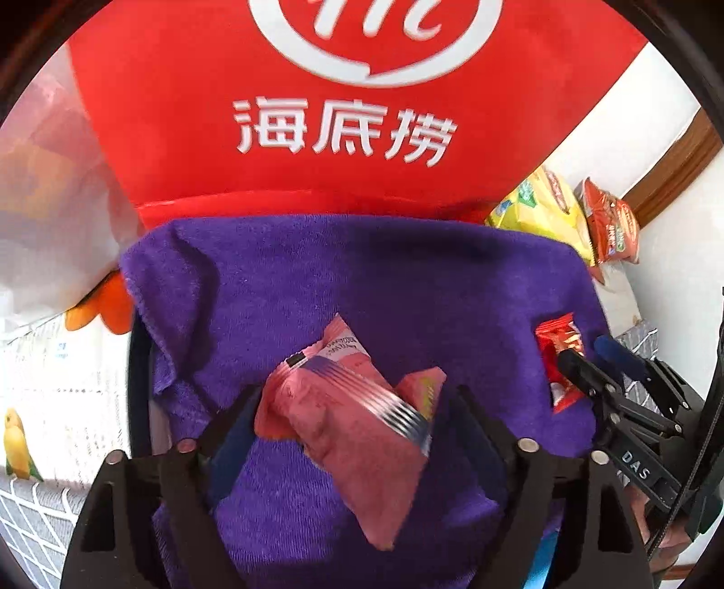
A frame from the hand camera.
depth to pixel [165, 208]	114 mm
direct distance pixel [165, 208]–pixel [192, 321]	63 mm
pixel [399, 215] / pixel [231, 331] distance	114 mm
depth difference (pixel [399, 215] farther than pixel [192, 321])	26 mm
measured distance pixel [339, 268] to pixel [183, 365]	103 mm
